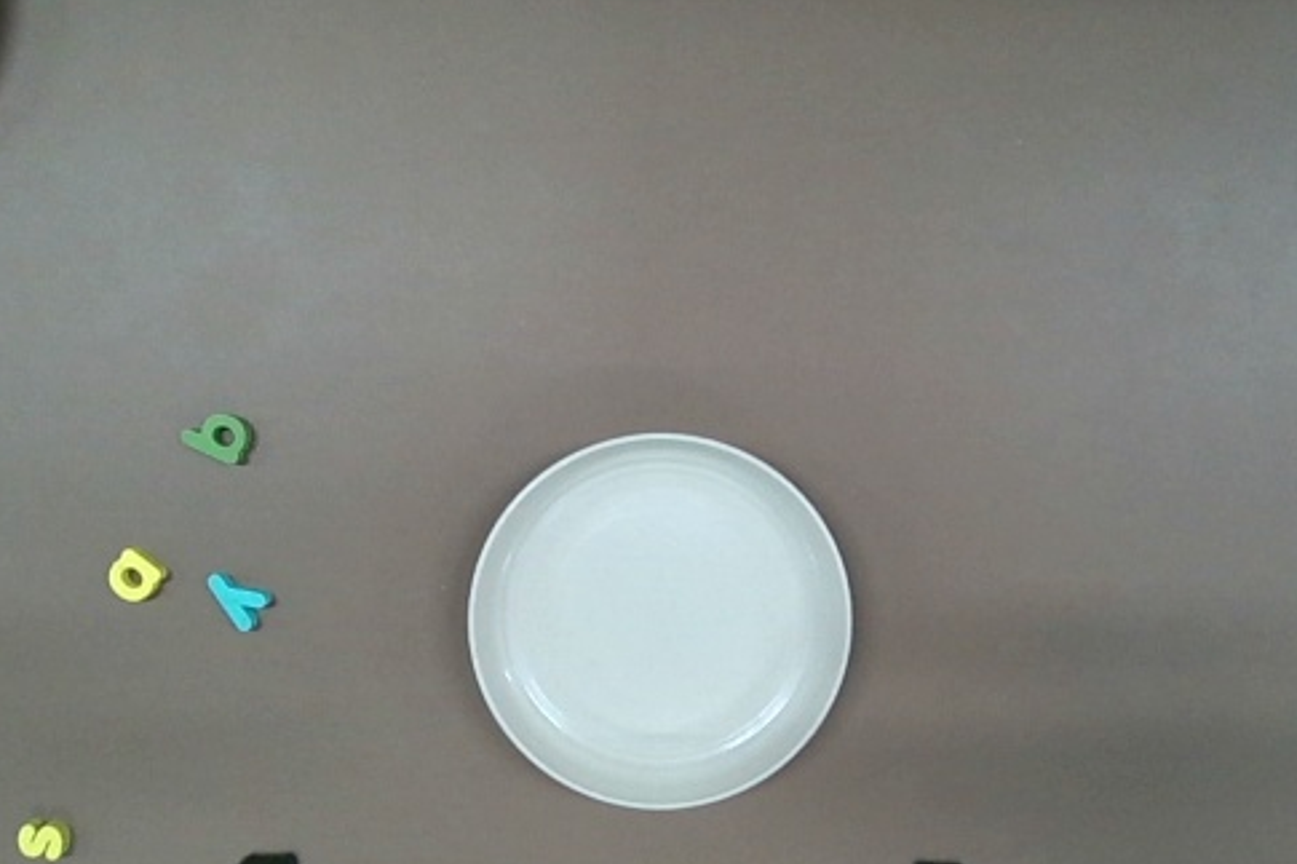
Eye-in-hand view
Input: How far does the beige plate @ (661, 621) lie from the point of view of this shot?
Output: 55.5 centimeters.
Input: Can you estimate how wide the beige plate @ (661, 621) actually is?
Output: 19.8 centimeters.
